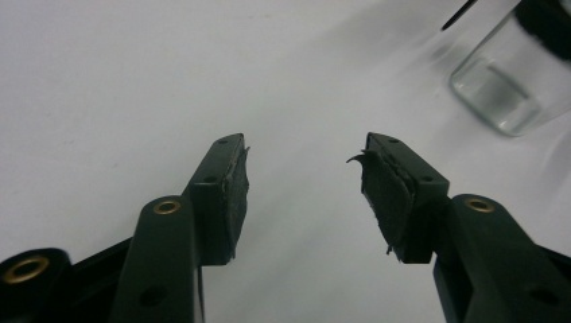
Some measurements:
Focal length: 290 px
What depth does the camera see point 455,96 at?
24.2 cm
How far into the scene is point 300,275, counting from the camera?
16.1 cm
Can the camera see the jar right now? (Y/N)
Y
